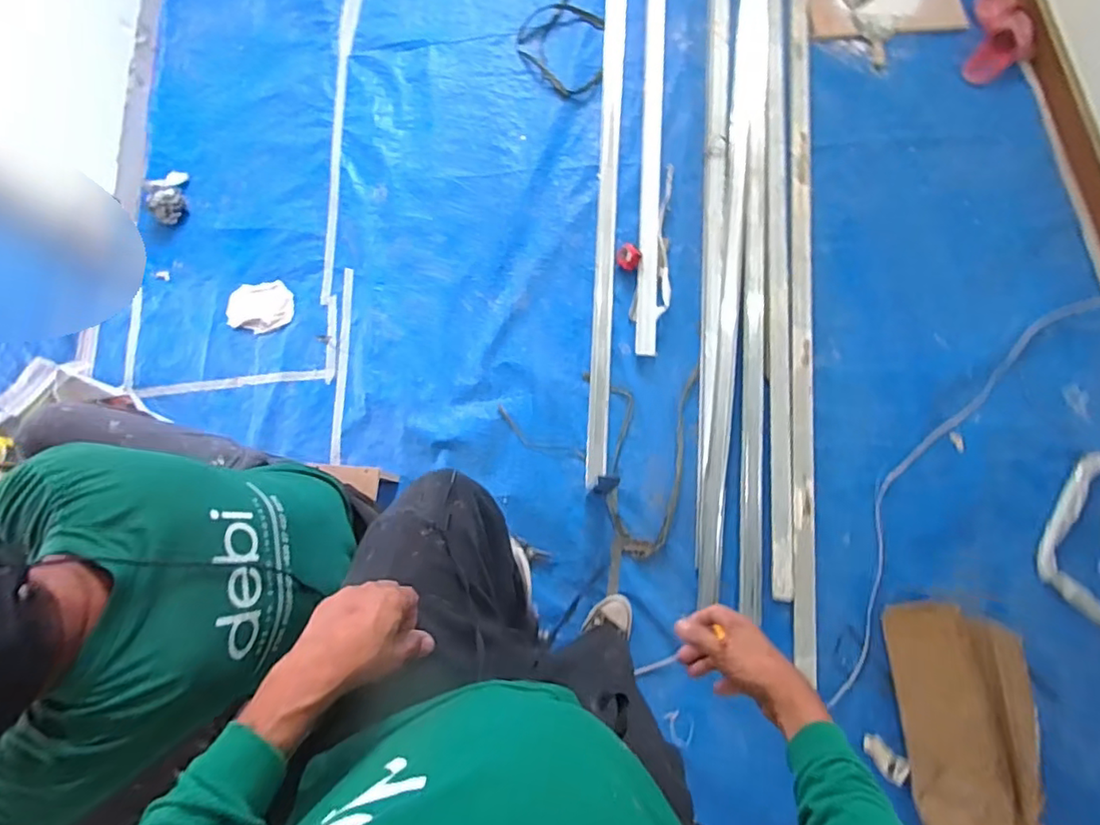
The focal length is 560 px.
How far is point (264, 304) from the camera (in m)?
1.527
